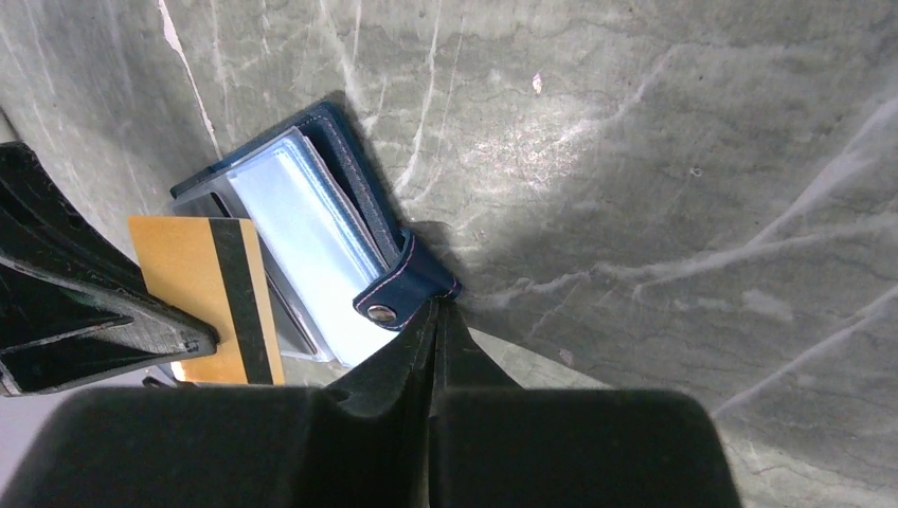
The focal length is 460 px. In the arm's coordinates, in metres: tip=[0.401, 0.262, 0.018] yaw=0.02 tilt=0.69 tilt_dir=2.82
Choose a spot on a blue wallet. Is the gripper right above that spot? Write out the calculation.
Blue wallet: pixel (338, 246)
Spot straight below the gripper: (446, 303)
Offset right in the image ~ -0.038 m
Offset up in the image ~ 0.013 m
Image right, in the arm's axes = (cos(yaw), sin(yaw)) = (cos(0.02), sin(0.02)) = (1.000, 0.020)
Image up, in the arm's axes = (-sin(yaw), cos(yaw)) = (-0.020, 1.000)
Move = offset right * image right + offset up * image up = -0.038 * (1.000, 0.020) + 0.013 * (-0.020, 1.000) = (-0.038, 0.012) m
Goal = tip + move = (0.401, 0.262) + (-0.038, 0.012) = (0.363, 0.274) m
Length of the move = sqrt((-0.038)**2 + 0.012**2) = 0.040 m
Lined up (within 0.02 m)? 0.040 >= 0.02, so no
